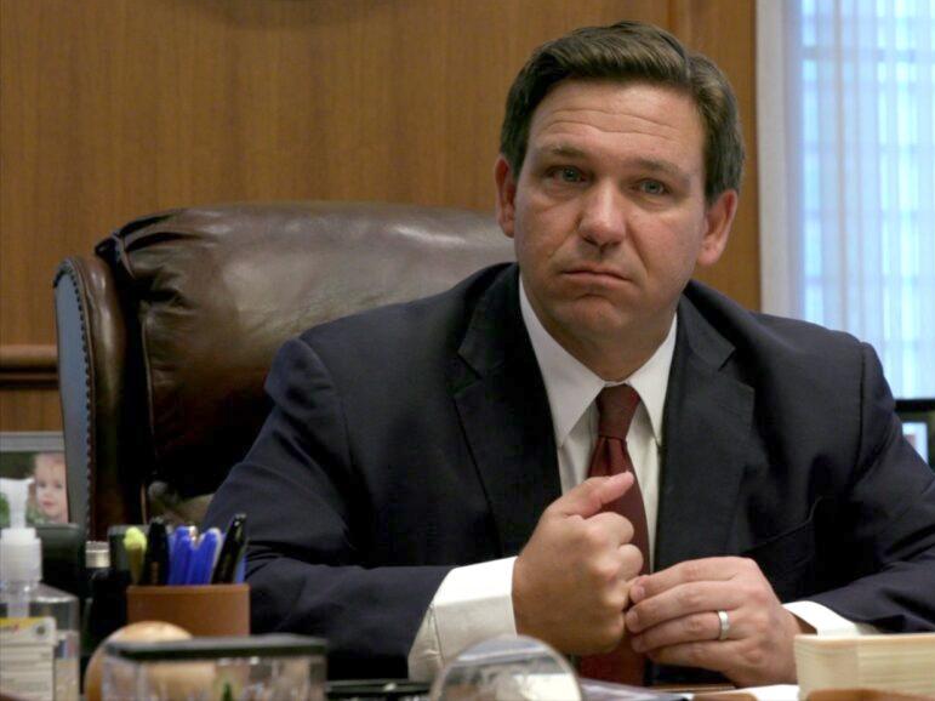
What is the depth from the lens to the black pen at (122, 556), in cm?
275.9
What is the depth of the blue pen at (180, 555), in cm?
270.0
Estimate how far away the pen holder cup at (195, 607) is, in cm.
268.5
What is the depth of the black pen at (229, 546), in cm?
271.2
